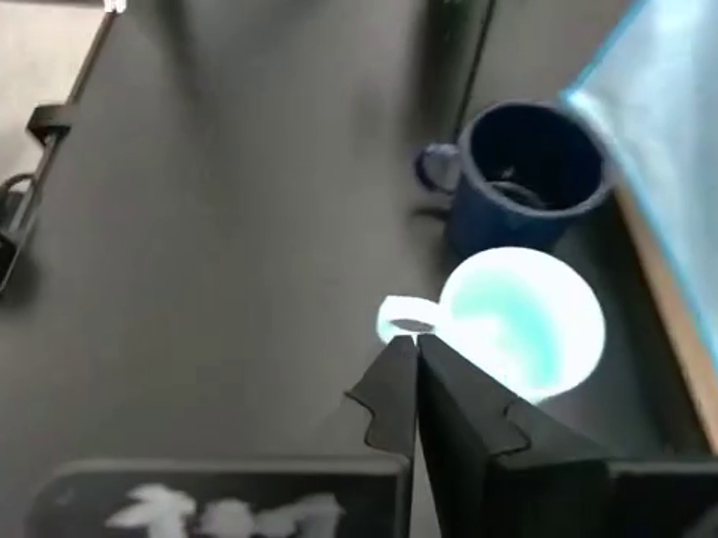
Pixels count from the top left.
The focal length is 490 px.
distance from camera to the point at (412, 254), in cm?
38.4
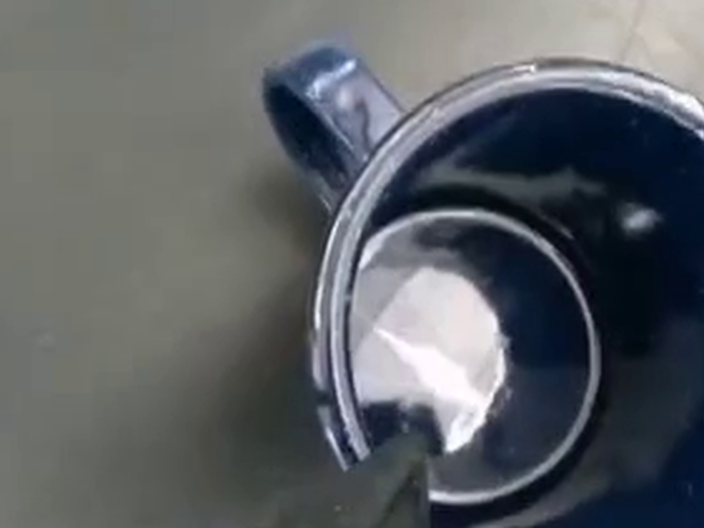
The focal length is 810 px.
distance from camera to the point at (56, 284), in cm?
21.4
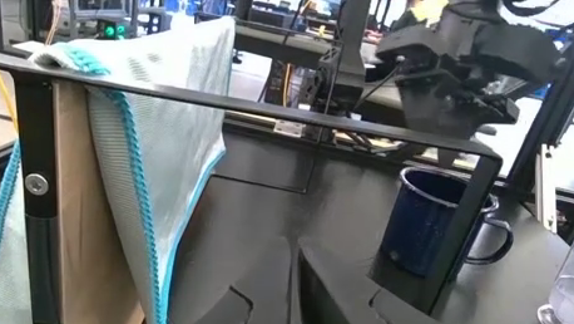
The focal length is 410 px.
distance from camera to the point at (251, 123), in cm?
76.6
